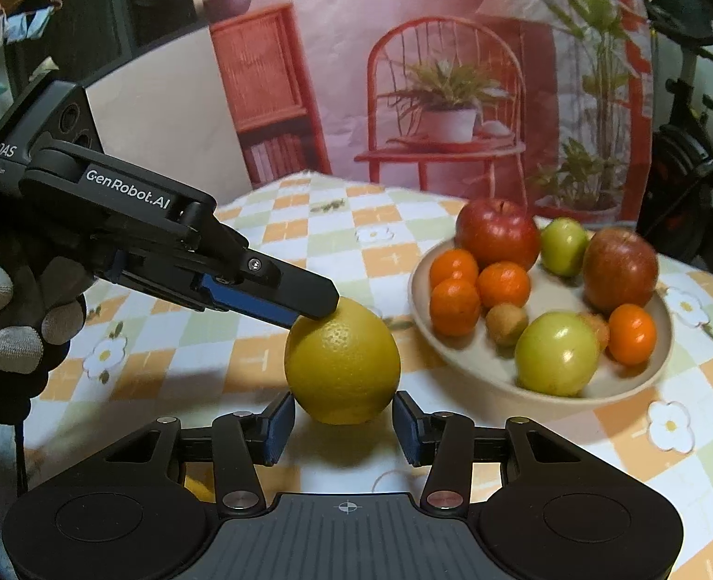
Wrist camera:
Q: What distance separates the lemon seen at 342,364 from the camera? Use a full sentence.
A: From the viewpoint of this photo, the lemon seen at 342,364 is 12.7 centimeters away.
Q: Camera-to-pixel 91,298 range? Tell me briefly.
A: The scene depth at pixel 91,298 is 36.7 centimeters.
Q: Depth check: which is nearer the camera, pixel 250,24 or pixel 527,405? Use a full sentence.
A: From the camera's viewpoint, the closer of pixel 250,24 and pixel 527,405 is pixel 527,405.
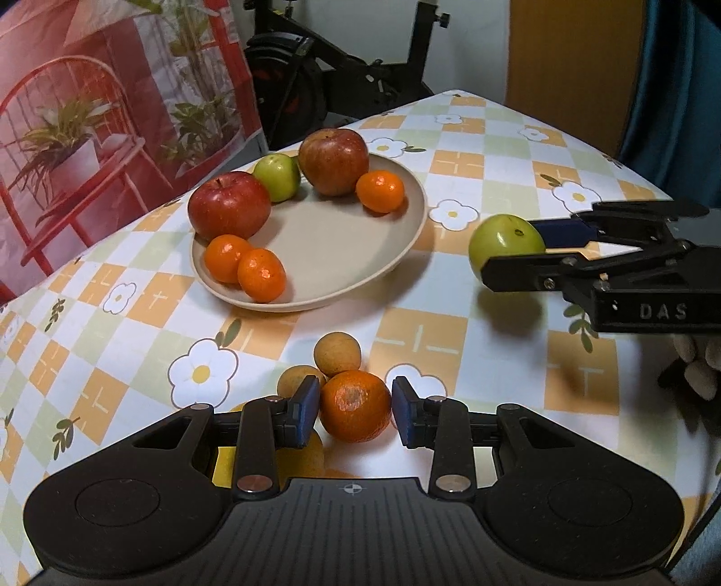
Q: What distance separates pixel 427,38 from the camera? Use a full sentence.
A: From the viewpoint of this photo, pixel 427,38 is 78.2 centimeters away.
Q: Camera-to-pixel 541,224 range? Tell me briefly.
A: The scene depth at pixel 541,224 is 17.9 centimeters.
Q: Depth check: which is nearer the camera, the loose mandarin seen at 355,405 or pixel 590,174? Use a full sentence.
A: From the camera's viewpoint, the closer of the loose mandarin seen at 355,405 and pixel 590,174 is the loose mandarin seen at 355,405.
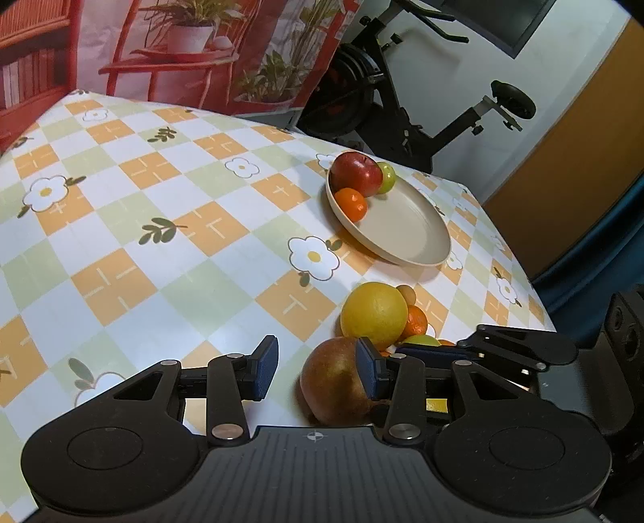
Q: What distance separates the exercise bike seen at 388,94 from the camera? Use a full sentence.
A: From the viewpoint of this photo, the exercise bike seen at 388,94 is 111.7 centimeters away.
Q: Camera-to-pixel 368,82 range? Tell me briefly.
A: The scene depth at pixel 368,82 is 110.0 centimeters.
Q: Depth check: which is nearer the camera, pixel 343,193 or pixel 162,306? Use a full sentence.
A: From the camera's viewpoint, the closer of pixel 343,193 and pixel 162,306 is pixel 162,306.
